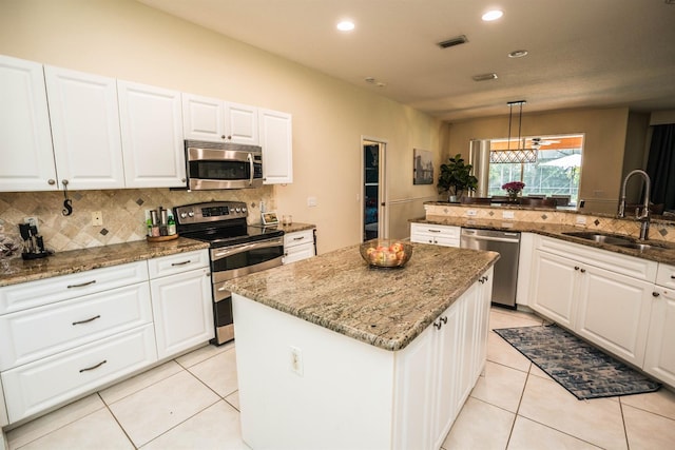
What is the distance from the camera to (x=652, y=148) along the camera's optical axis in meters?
6.89

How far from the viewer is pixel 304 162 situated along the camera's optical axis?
414cm

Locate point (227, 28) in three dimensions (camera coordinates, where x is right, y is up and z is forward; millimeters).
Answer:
(-1033, 1839, 3059)

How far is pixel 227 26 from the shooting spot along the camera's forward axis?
302cm

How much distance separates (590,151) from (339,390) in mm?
7763

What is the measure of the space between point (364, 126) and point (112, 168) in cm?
365

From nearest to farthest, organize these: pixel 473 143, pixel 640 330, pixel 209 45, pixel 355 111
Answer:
pixel 640 330, pixel 209 45, pixel 355 111, pixel 473 143

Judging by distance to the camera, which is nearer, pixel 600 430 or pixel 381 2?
pixel 600 430

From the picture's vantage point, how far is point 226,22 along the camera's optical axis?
2.94m

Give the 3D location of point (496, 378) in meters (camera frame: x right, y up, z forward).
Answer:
(1.13, -1.10, 2.33)

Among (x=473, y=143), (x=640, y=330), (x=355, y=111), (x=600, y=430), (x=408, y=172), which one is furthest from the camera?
(x=473, y=143)

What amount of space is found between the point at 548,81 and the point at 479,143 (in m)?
3.33

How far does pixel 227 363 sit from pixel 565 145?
335 inches

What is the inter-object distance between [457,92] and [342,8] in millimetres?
3253

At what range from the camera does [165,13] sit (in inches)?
108

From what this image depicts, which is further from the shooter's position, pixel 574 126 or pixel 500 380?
pixel 574 126

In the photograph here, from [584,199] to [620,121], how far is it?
1597 mm

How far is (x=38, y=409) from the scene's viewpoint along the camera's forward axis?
191cm

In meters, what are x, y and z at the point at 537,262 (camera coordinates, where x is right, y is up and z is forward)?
(1.98, -0.38, 3.24)

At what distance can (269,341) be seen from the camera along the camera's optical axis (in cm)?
148

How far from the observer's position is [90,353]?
6.85 feet

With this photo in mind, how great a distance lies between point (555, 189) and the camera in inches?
304

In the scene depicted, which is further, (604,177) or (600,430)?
(604,177)
